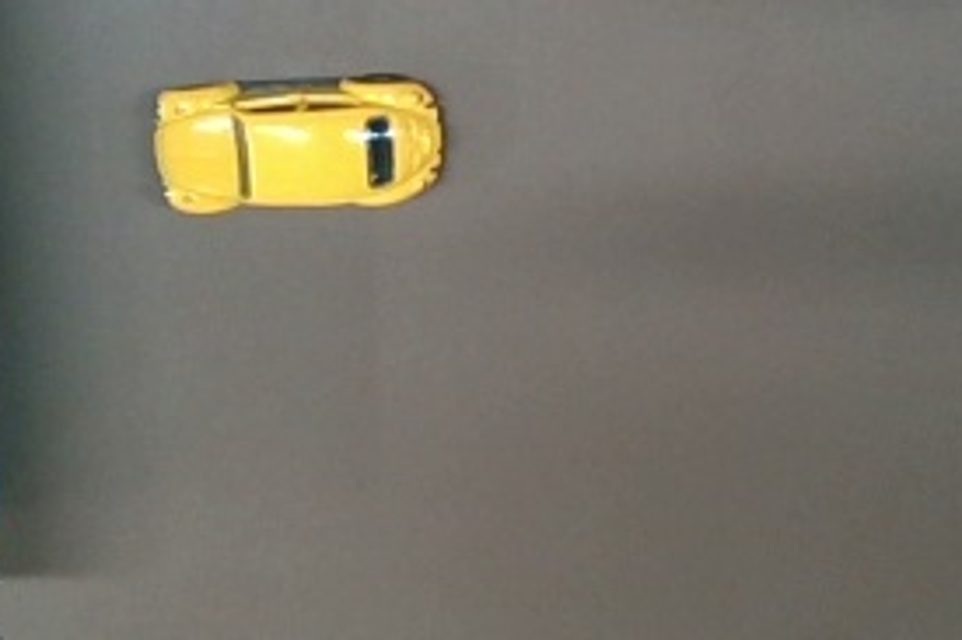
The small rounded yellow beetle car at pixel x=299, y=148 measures 4.4 centimetres across.
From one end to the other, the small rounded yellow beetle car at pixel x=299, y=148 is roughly 10.5 centimetres.
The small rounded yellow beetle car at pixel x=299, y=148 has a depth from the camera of 48.3 centimetres.
